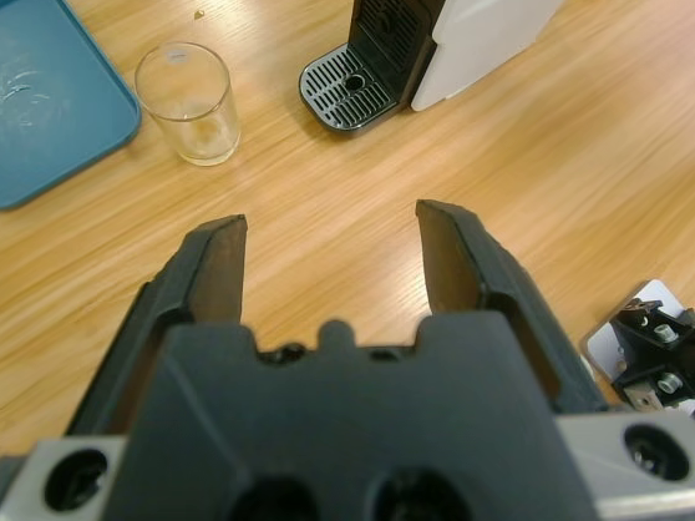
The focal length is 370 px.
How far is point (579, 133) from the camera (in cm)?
39.7
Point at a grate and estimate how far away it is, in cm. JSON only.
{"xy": [345, 94], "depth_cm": 36.2}
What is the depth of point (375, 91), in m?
0.36
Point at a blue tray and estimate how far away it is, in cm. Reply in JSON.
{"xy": [24, 102], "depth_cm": 35.7}
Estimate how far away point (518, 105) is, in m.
0.40
